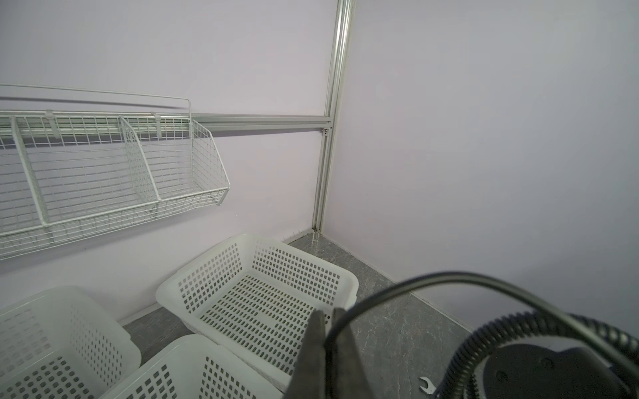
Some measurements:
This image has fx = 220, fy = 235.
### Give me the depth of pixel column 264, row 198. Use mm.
Roughly 691 millimetres.

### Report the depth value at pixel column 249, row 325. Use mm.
Depth: 493 millimetres.

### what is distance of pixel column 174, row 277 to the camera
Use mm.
That's 454 millimetres.

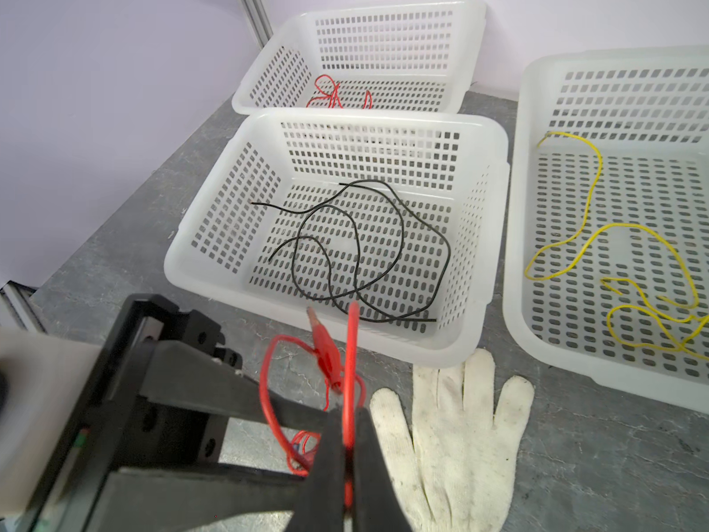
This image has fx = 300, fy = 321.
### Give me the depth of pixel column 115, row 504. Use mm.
Roughly 95 millimetres.

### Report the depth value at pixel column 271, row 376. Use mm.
Depth: 367 millimetres.

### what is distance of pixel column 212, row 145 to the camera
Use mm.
That's 591 millimetres.

